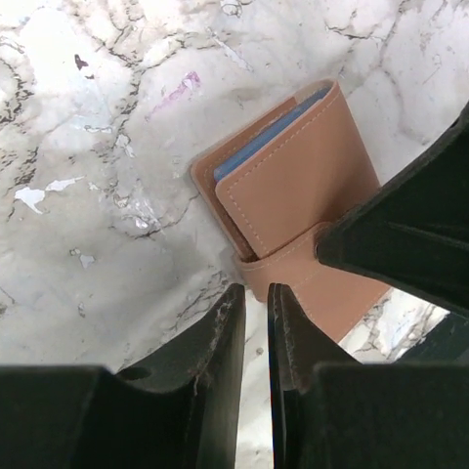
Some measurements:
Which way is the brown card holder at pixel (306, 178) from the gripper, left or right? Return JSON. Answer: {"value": "right"}
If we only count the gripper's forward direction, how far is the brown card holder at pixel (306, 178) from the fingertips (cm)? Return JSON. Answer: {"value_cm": 5}
